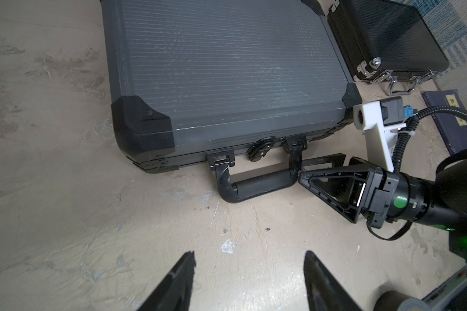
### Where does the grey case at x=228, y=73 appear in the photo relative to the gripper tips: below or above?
Above.

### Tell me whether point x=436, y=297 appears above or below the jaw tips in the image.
Below.

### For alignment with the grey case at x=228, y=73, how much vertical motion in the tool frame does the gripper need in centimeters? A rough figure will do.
7 centimetres up.

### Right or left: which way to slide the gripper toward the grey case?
Left.

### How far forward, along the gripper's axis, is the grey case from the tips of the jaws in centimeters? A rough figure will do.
16 centimetres.

